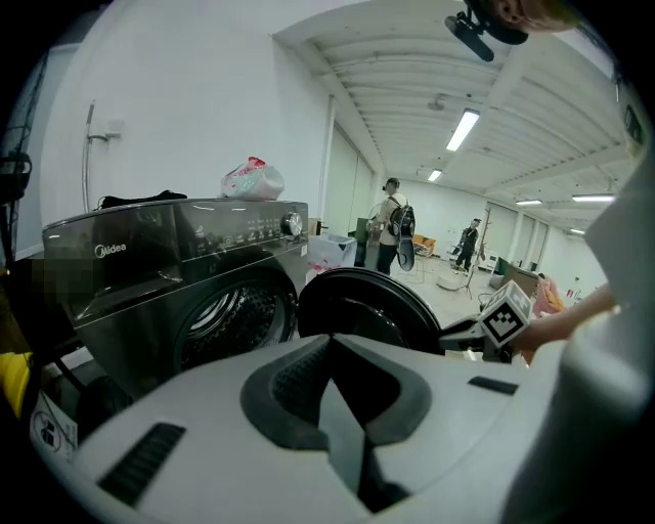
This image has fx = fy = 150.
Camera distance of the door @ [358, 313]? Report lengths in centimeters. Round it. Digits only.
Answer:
37
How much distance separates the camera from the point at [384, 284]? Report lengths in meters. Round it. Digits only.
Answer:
0.33
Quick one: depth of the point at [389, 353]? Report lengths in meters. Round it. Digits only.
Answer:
0.07
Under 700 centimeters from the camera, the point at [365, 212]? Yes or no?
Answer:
yes
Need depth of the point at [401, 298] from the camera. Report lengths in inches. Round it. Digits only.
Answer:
12
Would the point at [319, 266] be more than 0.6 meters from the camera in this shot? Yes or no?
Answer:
yes
